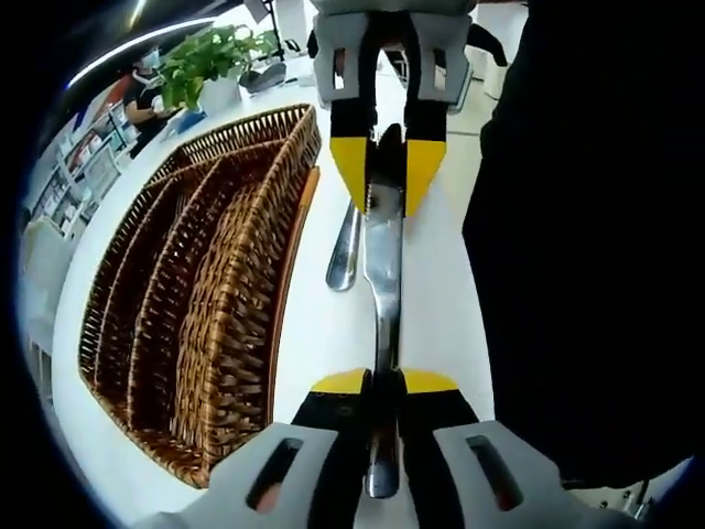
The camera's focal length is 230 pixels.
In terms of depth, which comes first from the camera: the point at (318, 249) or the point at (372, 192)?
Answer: the point at (372, 192)
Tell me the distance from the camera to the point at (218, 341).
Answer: 8.7 centimeters
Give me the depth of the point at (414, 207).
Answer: 12.9 centimeters
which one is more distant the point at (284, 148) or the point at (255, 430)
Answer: the point at (284, 148)
